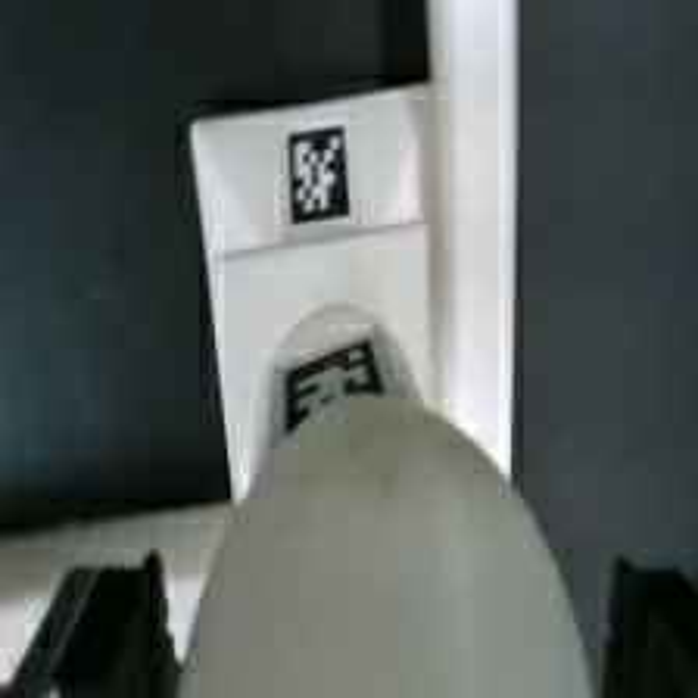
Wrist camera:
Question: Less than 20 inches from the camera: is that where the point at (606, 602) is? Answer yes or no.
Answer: Yes.

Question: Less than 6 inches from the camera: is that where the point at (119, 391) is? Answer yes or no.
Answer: No.

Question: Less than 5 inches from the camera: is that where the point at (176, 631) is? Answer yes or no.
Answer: No.

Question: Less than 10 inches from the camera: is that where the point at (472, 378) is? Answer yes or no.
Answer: Yes.

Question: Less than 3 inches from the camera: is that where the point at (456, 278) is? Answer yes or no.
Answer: No.

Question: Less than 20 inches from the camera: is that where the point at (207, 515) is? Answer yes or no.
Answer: Yes.

